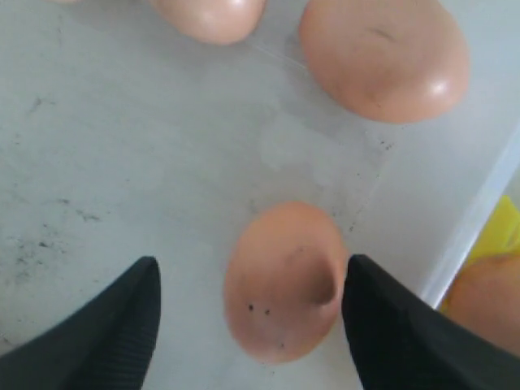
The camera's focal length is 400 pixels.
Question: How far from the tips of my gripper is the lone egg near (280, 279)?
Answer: It measures 0.9cm.

